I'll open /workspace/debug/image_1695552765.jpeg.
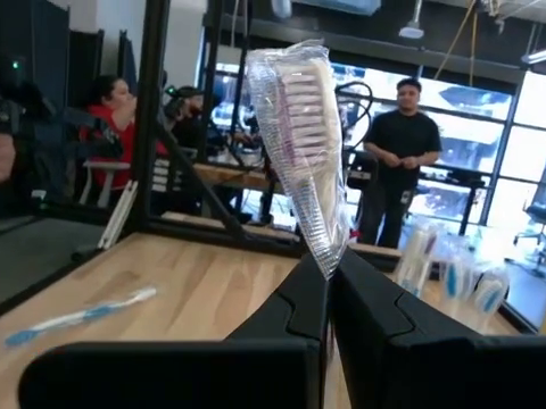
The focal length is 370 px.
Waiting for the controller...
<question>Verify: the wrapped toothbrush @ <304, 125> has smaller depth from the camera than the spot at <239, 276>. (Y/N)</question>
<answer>Y</answer>
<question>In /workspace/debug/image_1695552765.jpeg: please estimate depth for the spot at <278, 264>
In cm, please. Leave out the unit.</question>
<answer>72.9</answer>
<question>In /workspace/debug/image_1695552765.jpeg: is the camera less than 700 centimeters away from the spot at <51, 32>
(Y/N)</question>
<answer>Y</answer>
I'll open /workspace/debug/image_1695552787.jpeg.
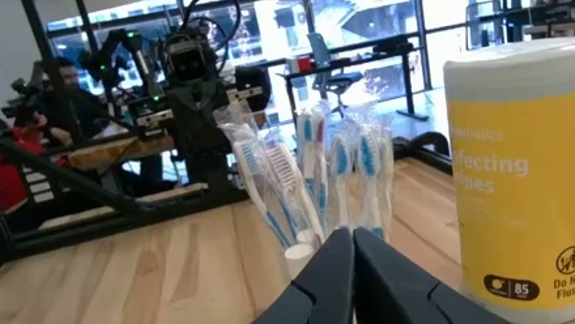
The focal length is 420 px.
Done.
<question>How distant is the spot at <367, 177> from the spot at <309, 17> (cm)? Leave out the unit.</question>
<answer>461.3</answer>
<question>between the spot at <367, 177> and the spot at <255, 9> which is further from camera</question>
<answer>spot at <255, 9></answer>
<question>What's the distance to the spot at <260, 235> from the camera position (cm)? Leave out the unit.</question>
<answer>59.7</answer>
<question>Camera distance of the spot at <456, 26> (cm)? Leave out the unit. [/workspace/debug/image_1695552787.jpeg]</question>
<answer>480.7</answer>
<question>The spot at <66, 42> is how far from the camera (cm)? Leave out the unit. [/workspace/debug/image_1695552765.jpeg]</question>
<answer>323.1</answer>
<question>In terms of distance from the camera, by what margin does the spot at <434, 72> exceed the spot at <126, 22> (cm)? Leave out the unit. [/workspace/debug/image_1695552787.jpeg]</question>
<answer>67.7</answer>
